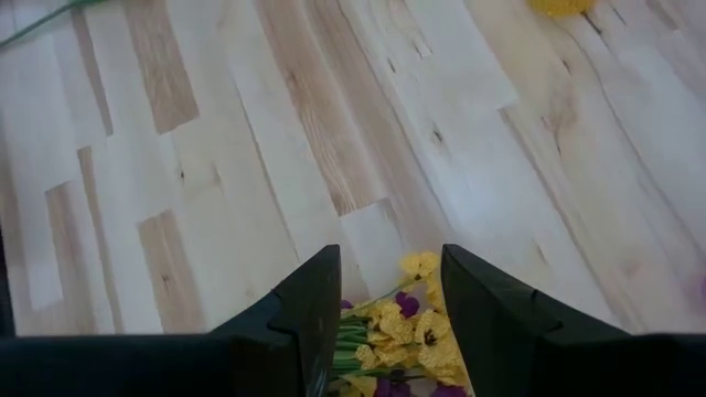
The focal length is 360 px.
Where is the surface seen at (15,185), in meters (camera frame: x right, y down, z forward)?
(-0.351, -0.014, 0.364)

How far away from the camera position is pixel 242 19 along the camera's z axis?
1.171 ft

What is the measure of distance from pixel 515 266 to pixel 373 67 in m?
0.20

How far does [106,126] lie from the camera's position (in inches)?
14.16

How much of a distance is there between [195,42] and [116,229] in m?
0.20

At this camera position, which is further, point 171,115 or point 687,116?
point 171,115

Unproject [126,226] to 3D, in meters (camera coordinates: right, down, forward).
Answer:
(-0.216, 0.025, 0.331)

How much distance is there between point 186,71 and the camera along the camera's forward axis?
0.36 metres

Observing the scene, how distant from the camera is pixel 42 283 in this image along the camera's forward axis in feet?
1.10

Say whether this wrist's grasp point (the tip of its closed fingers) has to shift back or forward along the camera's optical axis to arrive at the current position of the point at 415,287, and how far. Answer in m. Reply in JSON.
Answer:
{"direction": "forward", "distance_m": 0.144}

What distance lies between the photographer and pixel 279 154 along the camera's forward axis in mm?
319

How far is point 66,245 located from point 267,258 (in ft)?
0.68

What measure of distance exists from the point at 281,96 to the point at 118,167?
0.576ft

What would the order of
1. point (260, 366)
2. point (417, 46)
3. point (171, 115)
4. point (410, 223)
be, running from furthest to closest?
point (171, 115) → point (417, 46) → point (410, 223) → point (260, 366)

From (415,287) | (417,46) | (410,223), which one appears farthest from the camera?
(417,46)

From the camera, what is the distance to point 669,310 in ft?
0.80

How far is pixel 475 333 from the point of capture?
0.264 ft

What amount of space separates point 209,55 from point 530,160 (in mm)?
314

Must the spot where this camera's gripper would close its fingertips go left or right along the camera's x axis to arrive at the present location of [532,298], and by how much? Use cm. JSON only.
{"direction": "right", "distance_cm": 2.4}

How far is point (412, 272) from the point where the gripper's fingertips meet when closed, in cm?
14.6

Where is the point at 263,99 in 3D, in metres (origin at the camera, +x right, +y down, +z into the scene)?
(-0.089, -0.093, 0.334)

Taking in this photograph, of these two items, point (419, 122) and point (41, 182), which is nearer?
point (419, 122)

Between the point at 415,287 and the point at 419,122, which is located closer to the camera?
the point at 415,287

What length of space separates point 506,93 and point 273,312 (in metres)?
0.29

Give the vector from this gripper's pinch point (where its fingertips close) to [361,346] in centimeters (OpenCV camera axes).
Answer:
(-0.9, 7.6, 12.1)

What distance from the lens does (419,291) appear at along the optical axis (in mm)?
255

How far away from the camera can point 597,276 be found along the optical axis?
256 millimetres
